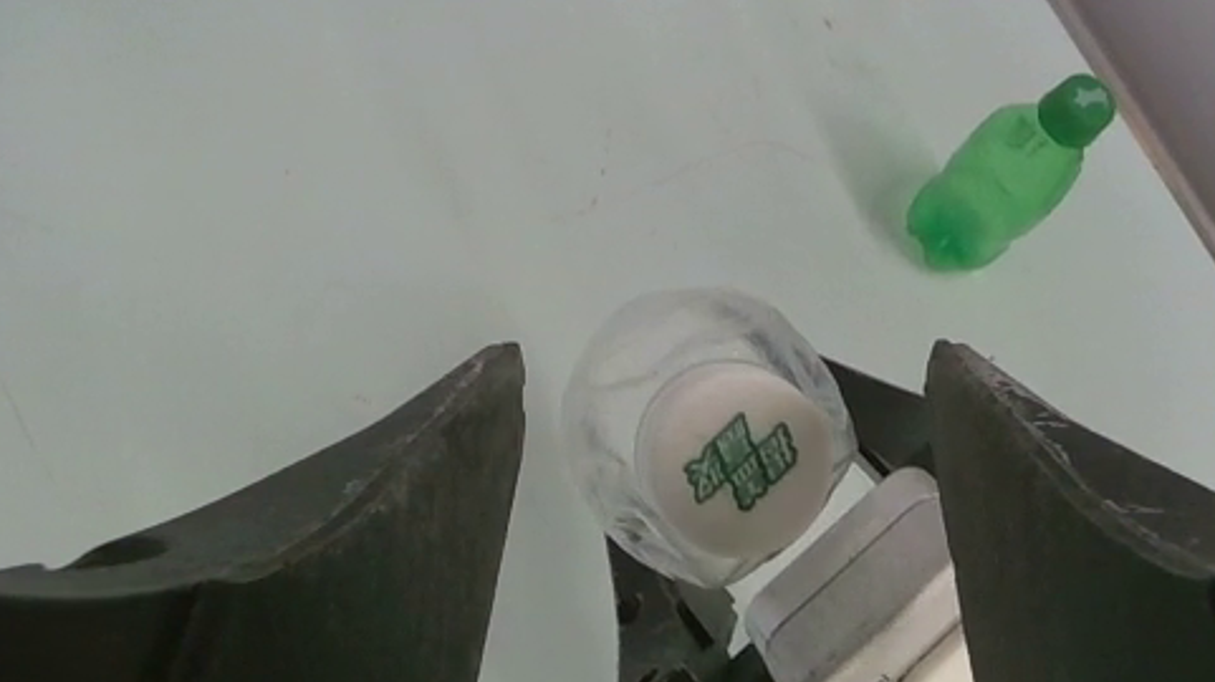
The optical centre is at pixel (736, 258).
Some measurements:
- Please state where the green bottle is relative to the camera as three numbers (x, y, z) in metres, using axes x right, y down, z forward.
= (0.143, -0.048, 0.501)
